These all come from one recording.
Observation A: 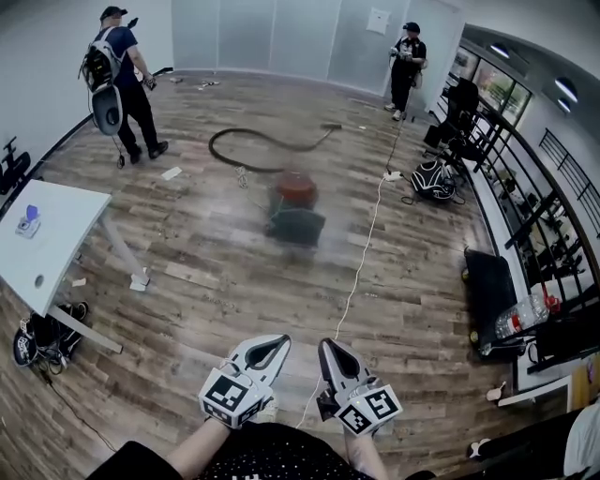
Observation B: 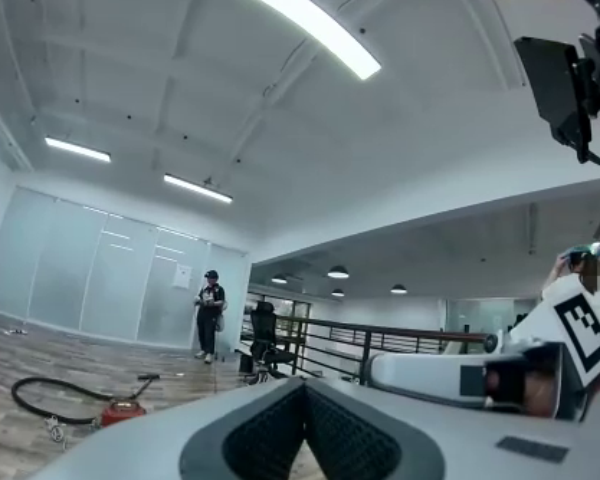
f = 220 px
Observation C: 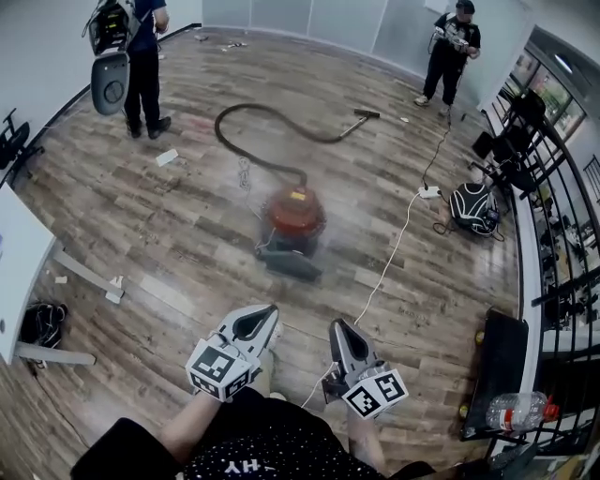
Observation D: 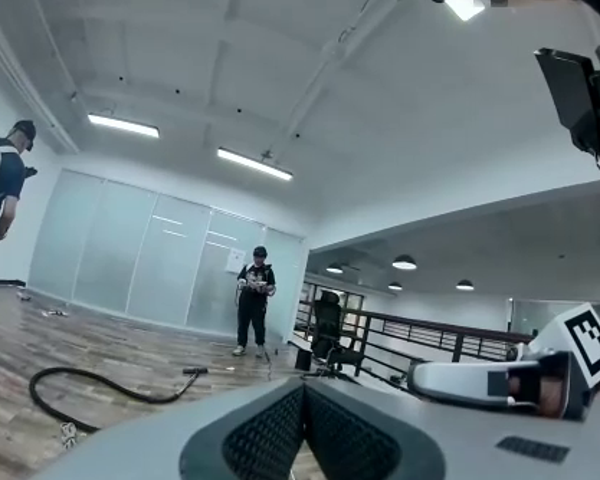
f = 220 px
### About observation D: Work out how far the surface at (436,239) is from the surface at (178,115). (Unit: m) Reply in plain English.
Estimated: 6.50 m.

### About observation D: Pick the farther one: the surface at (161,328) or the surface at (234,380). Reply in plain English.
The surface at (161,328) is further away.

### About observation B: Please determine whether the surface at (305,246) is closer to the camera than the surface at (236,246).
Yes.

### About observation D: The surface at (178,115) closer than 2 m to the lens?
No.

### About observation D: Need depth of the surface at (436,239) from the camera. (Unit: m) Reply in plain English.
Roughly 5.22 m from the viewpoint.

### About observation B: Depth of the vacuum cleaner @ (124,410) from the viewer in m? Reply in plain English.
0.67 m from the camera.

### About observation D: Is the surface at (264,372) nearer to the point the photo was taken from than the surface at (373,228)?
Yes.

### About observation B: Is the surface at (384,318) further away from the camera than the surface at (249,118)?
Yes.

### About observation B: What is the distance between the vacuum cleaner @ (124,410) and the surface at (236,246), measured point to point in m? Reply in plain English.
Roughly 4.63 m in a straight line.

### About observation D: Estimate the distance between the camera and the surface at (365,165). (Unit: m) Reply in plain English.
3.89 m.

